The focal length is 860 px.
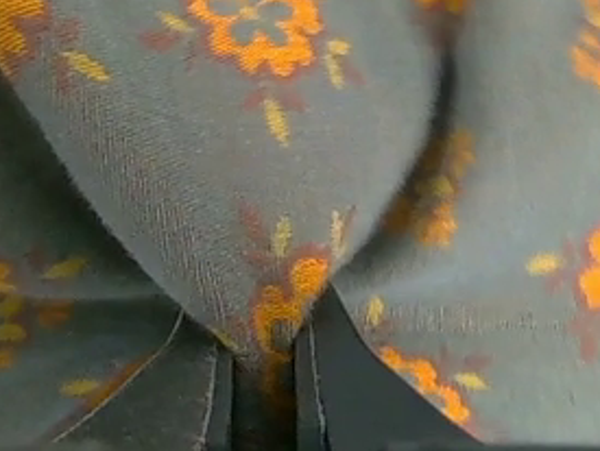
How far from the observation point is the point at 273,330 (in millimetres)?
115

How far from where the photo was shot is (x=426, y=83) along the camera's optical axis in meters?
0.161

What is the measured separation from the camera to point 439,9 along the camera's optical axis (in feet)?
0.548

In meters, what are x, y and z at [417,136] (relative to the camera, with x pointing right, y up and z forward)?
(0.021, 0.016, 0.156)

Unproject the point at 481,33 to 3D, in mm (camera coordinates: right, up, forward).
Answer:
(35, 37, 164)

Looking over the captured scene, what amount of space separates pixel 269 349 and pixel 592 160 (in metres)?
0.084

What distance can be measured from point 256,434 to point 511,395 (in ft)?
0.212

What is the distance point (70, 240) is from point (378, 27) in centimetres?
7.0

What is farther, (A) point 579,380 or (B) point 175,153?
(A) point 579,380

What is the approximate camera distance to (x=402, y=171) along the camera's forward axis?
15.1cm

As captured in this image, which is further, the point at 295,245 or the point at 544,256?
the point at 544,256

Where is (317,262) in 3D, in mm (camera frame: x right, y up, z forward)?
(2, -5, 125)

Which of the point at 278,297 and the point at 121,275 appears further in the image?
the point at 121,275

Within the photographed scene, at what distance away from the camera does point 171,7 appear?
0.496 ft

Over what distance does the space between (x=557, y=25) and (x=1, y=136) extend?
10.7 cm

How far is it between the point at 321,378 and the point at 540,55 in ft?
0.308

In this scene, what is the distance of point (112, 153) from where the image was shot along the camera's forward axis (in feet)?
0.426

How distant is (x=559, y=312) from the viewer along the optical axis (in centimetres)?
15.9

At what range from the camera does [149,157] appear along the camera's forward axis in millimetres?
130

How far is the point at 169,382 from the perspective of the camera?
9.7 cm

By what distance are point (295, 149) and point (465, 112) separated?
3.8 centimetres
